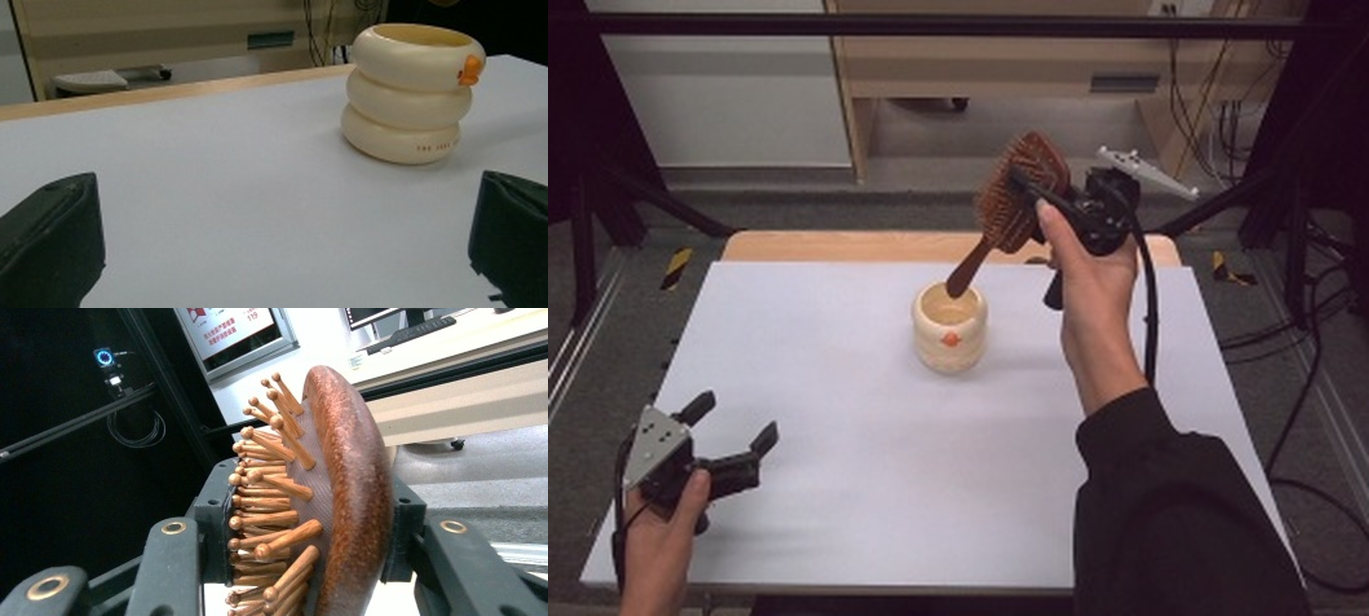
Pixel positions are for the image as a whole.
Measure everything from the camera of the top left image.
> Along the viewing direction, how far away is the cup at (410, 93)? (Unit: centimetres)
The cup at (410, 93) sits about 30.5 cm away.
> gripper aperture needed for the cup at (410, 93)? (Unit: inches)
Probably around 3.9 in.
